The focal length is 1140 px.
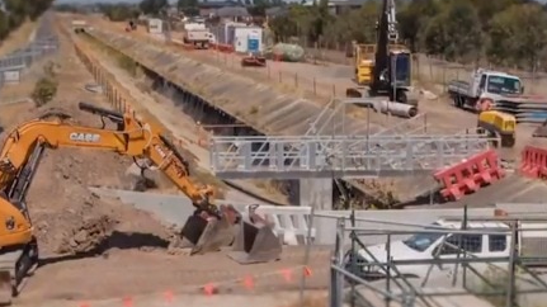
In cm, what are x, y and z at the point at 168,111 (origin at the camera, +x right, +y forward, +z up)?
(-603, 6564, 243)

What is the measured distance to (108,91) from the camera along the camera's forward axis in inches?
2435

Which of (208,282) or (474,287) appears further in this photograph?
(208,282)

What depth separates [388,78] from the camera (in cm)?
4636

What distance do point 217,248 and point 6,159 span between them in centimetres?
510

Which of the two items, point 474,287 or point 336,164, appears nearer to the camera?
point 474,287

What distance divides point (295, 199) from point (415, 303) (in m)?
18.6

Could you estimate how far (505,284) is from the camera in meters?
14.8

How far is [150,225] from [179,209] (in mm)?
1113

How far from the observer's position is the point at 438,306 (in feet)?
47.5

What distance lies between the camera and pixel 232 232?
975 inches

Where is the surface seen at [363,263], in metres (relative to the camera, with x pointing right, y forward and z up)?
(1.23, 15.52, -1.49)

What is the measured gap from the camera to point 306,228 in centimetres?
2575

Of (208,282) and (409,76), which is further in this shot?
(409,76)

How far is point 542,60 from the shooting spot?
243 feet

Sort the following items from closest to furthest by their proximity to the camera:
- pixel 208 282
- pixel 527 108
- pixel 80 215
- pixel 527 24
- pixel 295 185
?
pixel 208 282 < pixel 80 215 < pixel 295 185 < pixel 527 108 < pixel 527 24

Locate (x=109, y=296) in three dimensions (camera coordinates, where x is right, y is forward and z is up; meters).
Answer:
(-3.01, 21.05, -2.63)

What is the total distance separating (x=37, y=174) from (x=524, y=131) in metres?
18.7

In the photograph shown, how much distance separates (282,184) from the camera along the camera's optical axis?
120 feet

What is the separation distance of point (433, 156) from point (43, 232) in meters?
10.7

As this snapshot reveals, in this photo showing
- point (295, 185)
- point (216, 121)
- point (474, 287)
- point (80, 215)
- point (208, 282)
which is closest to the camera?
point (474, 287)

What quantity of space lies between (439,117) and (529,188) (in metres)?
16.3

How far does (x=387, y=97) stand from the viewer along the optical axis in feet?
152
